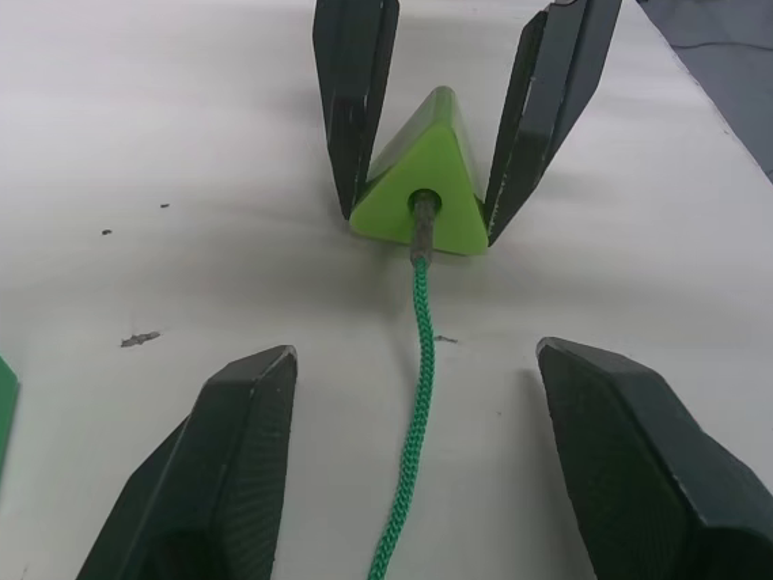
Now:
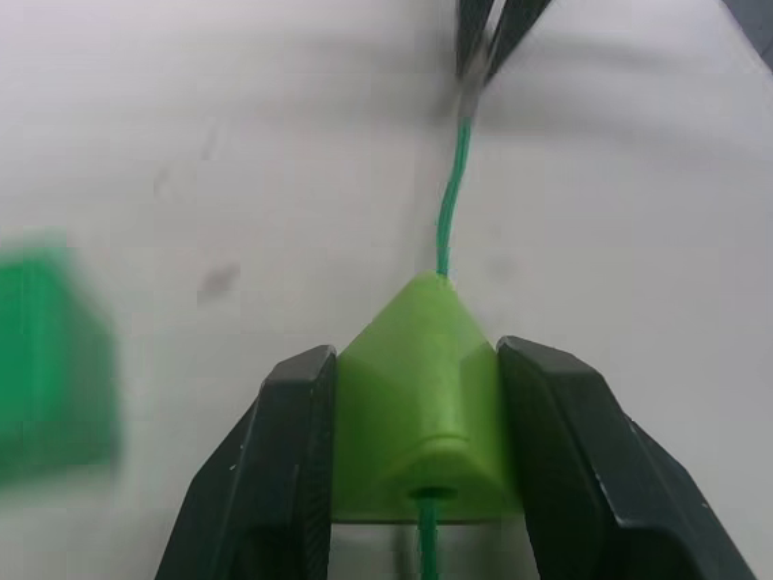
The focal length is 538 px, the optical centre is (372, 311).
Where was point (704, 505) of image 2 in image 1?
on the gripper
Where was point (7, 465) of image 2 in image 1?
out of view
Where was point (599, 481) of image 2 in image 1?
on the gripper
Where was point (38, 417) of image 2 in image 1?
out of view
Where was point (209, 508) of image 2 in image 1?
on the gripper
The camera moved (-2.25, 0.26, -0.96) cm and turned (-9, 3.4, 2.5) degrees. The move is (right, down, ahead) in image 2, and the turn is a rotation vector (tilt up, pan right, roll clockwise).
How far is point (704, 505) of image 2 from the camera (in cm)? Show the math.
In image 1: it moves with the camera, so can't triangulate
Estimated depth ≈ 5.9 cm
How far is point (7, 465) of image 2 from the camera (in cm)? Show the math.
In image 1: out of view, so can't triangulate
Estimated depth ≈ 8.6 cm
